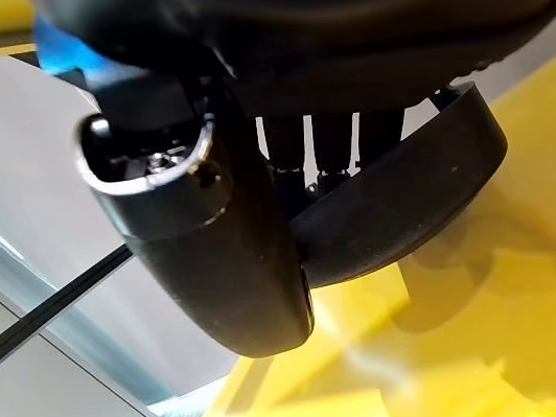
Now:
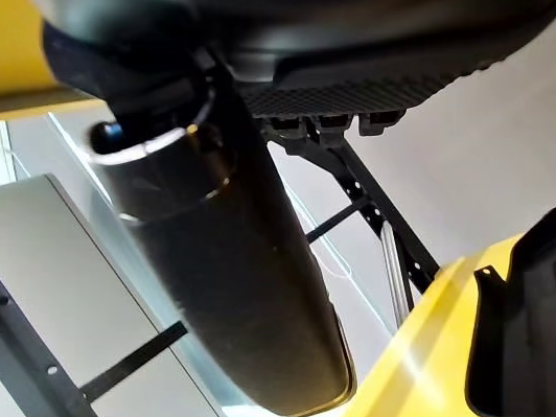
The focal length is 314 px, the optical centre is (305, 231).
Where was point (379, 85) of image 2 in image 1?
on the gripper
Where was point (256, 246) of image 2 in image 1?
on the gripper
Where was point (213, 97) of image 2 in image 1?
on the gripper
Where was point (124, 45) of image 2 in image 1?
on the gripper
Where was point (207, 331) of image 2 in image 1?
on the gripper
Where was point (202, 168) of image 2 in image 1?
on the gripper
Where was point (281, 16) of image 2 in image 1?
on the gripper
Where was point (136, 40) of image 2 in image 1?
on the gripper
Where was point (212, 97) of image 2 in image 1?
on the gripper
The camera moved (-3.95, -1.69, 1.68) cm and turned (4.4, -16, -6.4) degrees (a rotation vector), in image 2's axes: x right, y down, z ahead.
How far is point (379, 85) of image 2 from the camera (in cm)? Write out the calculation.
Match in image 1: it moves with the camera, so can't triangulate
Depth by eye ≈ 6.2 cm
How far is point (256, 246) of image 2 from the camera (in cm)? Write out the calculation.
Match in image 1: it moves with the camera, so can't triangulate
Depth by eye ≈ 5.7 cm
